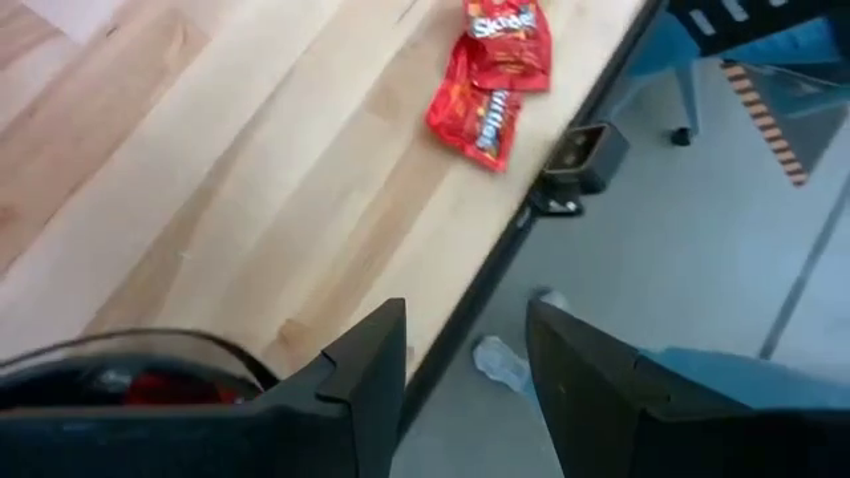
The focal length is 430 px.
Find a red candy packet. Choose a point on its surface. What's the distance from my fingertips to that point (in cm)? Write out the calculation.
Where the fingertips would meet: at (468, 318), depth ≈ 11.0 cm
Red candy packet: at (470, 118), depth ≈ 30.6 cm
Ahead = object depth - fingertip depth = 30.6 - 11.0 = 19.6 cm
Right of the fingertips ≈ 2.0 cm
Down from the fingertips ≈ -10.8 cm
Total distance = √(ahead² + right² + down²) = √(19.6² + 2.0² + (-10.8)²) = 22.5 cm
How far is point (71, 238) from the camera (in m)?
0.234
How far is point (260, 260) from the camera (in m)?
0.271
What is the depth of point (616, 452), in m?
0.065
